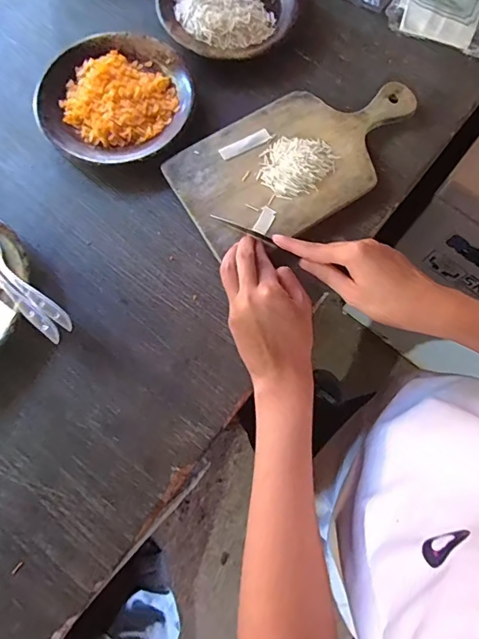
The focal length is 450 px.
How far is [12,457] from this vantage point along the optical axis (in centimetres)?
46.8

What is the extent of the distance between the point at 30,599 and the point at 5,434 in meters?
0.146

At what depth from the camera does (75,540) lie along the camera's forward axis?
455 mm

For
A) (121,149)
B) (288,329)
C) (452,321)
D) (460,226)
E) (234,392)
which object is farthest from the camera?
(460,226)

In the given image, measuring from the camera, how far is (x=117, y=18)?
58.0 cm

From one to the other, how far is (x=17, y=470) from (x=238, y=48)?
0.537m

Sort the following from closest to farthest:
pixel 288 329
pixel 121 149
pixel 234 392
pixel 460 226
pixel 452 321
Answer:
pixel 452 321 → pixel 288 329 → pixel 234 392 → pixel 121 149 → pixel 460 226

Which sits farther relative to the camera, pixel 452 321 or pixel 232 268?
pixel 232 268

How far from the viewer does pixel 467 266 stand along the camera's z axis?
2.489 ft

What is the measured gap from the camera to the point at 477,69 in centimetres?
55.4

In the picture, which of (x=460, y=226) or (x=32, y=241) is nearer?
(x=32, y=241)

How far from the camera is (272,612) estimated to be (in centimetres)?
36.8

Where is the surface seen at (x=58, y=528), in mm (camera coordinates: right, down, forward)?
(-168, 191, 458)

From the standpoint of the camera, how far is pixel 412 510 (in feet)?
1.158

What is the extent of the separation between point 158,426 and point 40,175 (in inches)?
12.82

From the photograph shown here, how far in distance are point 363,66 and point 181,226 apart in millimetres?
326

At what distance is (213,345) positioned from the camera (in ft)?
1.582

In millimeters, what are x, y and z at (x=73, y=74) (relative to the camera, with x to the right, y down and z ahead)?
(-207, -308, 537)

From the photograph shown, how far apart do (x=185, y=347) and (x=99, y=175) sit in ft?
0.762

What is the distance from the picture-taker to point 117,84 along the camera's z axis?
0.520 metres

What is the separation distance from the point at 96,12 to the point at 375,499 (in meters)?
0.676

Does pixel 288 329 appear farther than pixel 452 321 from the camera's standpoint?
Yes

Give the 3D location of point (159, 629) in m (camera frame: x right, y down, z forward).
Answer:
(-0.175, 0.684, 1.116)
